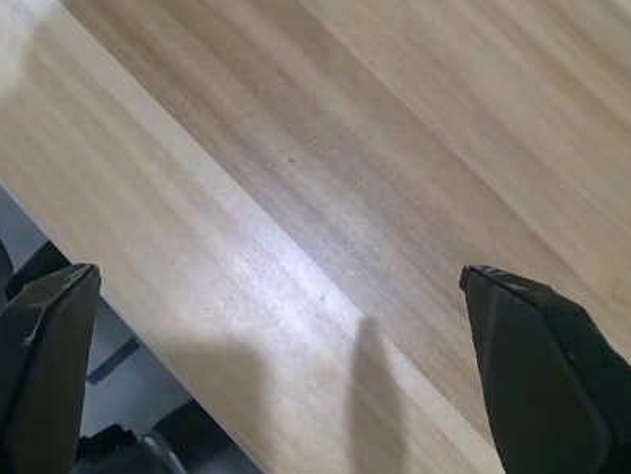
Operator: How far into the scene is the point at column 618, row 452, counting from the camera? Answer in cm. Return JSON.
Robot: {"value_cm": 8.3}
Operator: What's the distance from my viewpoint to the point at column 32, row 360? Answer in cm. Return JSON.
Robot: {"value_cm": 8.8}
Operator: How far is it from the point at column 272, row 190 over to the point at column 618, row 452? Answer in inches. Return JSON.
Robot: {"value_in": 5.1}
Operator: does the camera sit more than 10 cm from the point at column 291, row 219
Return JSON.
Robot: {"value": true}
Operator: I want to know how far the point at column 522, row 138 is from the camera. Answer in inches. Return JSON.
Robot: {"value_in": 8.2}
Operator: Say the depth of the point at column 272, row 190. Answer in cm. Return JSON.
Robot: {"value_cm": 19.4}
